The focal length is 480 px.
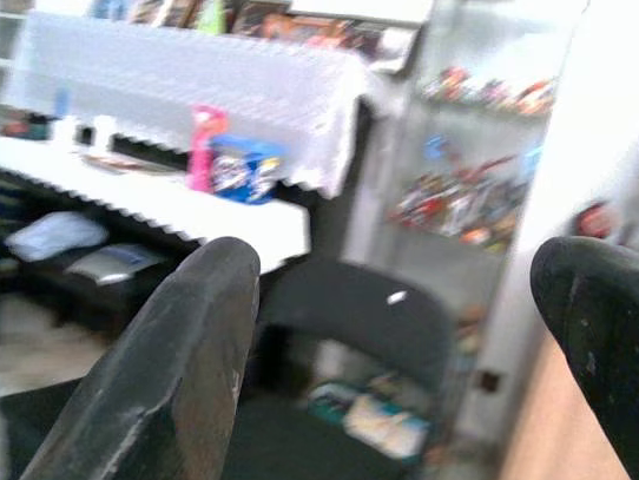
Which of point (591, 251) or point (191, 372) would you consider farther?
point (591, 251)

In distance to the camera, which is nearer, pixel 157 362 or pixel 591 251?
pixel 157 362

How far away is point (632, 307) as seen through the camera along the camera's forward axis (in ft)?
0.225

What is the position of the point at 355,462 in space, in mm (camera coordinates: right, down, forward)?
(66, 405, 863)

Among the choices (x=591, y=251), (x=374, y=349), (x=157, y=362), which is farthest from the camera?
(x=374, y=349)

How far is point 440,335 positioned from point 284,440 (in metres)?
0.344

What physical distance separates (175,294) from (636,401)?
73 millimetres

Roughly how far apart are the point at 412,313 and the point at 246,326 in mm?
829

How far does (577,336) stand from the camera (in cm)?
8.6

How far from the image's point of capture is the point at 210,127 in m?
1.255

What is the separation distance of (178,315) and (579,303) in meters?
0.066

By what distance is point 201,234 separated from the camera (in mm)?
1145

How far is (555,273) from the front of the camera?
3.39 inches

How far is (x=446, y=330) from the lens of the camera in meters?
0.861

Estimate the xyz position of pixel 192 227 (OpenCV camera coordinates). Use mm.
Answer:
(-307, -33, 1156)

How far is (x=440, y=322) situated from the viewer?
86.8 centimetres

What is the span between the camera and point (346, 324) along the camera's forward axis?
906 mm

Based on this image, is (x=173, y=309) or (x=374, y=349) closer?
(x=173, y=309)

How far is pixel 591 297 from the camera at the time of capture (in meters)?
0.077

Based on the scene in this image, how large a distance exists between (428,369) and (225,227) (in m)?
0.563

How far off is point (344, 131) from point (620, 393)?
1.252 meters

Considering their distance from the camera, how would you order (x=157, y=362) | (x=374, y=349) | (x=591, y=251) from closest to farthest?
(x=157, y=362), (x=591, y=251), (x=374, y=349)

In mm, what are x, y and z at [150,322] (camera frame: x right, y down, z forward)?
(-23, 11, 66)
